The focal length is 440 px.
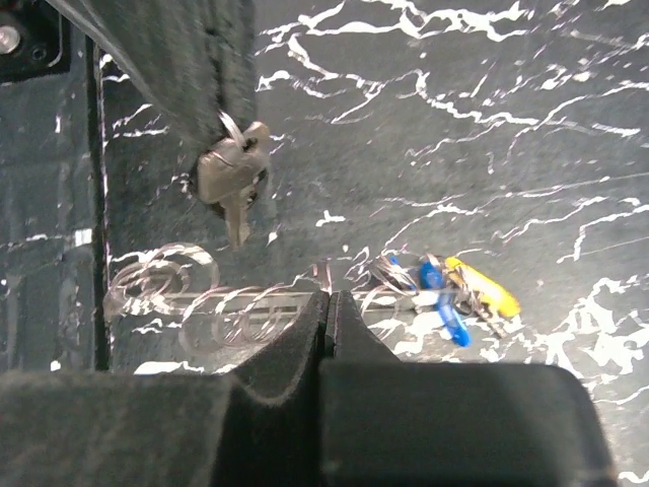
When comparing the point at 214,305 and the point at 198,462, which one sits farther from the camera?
the point at 214,305

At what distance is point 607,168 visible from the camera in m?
0.25

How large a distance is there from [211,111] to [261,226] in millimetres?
170

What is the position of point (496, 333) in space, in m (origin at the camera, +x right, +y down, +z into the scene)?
(0.094, 0.049, 0.235)

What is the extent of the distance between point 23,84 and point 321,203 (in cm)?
21.5

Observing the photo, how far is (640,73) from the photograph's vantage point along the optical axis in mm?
265

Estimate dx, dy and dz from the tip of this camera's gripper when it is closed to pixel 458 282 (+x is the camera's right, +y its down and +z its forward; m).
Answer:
(0.070, 0.002, 0.083)

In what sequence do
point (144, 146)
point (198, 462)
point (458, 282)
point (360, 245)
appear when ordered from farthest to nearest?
point (144, 146) → point (360, 245) → point (458, 282) → point (198, 462)

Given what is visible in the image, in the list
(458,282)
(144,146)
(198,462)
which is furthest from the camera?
(144,146)

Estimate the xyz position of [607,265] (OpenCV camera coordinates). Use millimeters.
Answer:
(161, 12, 238)

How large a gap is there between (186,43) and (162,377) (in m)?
0.07

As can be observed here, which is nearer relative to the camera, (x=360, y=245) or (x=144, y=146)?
(x=360, y=245)

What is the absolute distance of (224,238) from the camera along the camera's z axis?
26.0 centimetres

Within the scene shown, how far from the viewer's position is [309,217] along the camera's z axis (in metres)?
0.26

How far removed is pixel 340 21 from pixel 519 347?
23.2 cm

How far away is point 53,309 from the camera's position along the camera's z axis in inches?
10.28

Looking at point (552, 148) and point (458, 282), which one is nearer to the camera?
point (458, 282)

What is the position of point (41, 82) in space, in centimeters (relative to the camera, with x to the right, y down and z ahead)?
(-18.5, -10.5, 29.9)

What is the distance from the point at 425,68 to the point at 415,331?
16.5 cm

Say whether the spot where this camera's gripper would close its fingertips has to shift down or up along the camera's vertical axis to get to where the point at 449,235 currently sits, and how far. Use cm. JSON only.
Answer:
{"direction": "up", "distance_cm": 2.4}

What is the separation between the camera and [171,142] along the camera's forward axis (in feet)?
0.91

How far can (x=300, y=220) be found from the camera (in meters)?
0.26

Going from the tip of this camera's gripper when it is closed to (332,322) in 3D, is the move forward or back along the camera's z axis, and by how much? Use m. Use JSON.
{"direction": "back", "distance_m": 0.037}

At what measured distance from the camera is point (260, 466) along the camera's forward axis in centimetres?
4.8

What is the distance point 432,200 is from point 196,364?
0.16m

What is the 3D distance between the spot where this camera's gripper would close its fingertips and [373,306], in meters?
0.10

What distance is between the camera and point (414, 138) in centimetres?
26.6
